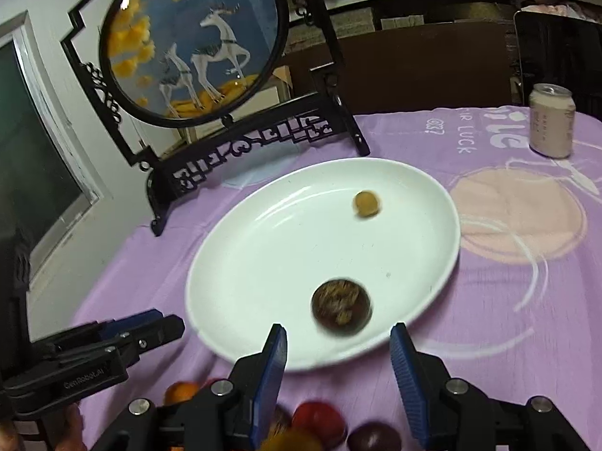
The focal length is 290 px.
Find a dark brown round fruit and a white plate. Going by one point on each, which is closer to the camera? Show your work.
Dark brown round fruit: at (341, 307), depth ≈ 19.6 cm
White plate: at (274, 256), depth ≈ 29.5 cm
Depths: 19.6 < 29.5
Closer: dark brown round fruit
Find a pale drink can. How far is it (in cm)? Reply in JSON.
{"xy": [553, 120], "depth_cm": 26.1}
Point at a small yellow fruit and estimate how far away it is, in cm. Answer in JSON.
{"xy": [368, 204], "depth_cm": 28.9}
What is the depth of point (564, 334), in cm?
15.7
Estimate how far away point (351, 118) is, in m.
0.409
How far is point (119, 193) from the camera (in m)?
1.043
